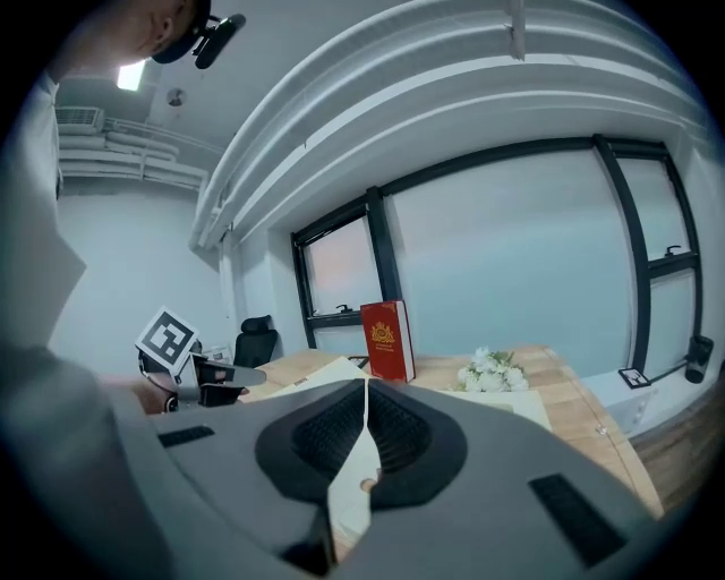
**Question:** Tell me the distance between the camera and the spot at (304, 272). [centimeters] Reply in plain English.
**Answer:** It's 157.7 cm away.

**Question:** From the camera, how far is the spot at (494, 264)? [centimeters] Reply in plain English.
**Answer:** Roughly 83.4 cm.

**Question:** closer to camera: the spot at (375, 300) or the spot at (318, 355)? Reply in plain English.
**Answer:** The spot at (318, 355) is closest.

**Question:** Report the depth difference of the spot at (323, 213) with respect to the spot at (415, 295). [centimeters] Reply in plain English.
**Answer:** It's 23.2 cm farther away.

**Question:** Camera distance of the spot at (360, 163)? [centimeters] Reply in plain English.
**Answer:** Somewhere near 84.9 cm.

